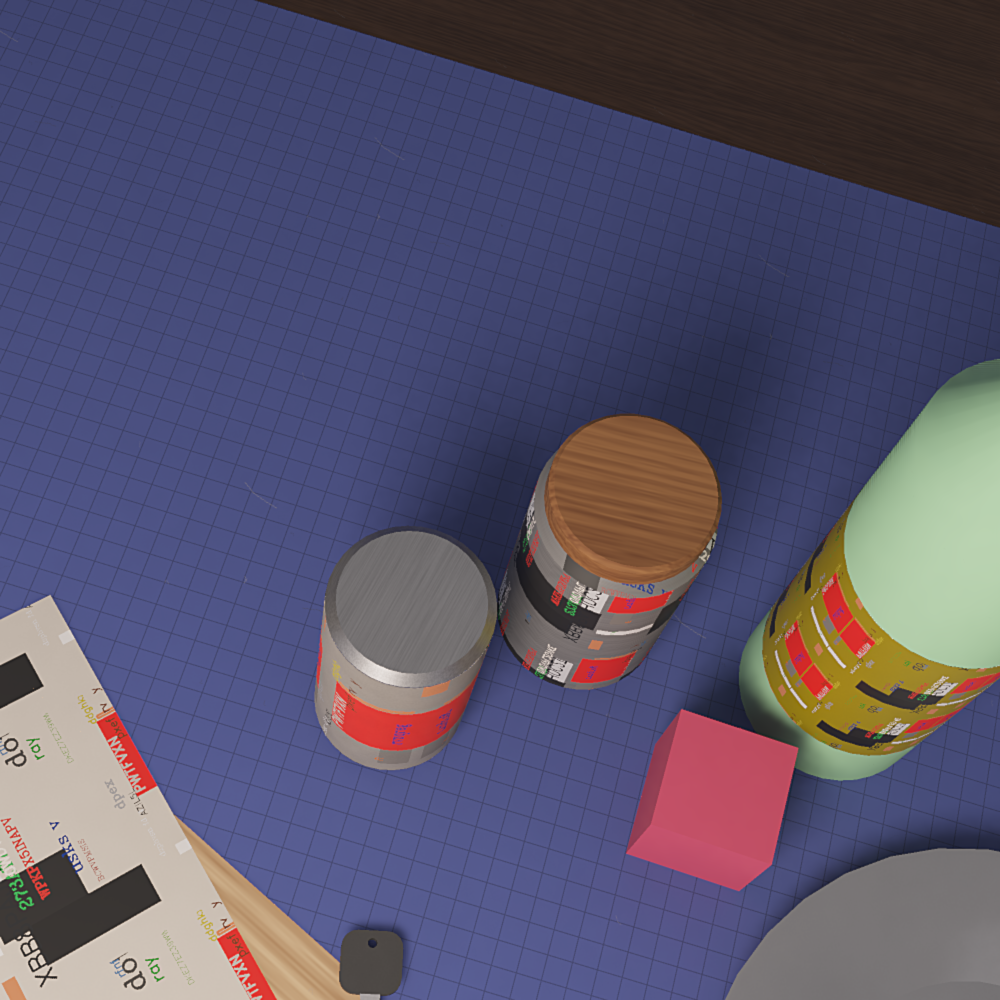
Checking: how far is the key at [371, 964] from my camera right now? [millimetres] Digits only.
709
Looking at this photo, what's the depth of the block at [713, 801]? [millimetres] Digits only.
707
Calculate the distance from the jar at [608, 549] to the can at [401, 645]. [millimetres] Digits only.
86
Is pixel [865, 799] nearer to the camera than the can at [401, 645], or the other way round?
can at [401, 645]
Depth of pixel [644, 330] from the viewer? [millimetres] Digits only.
859
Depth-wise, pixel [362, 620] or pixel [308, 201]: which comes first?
pixel [362, 620]
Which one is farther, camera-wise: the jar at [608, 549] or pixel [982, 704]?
pixel [982, 704]
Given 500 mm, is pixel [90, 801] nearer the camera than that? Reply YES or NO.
NO
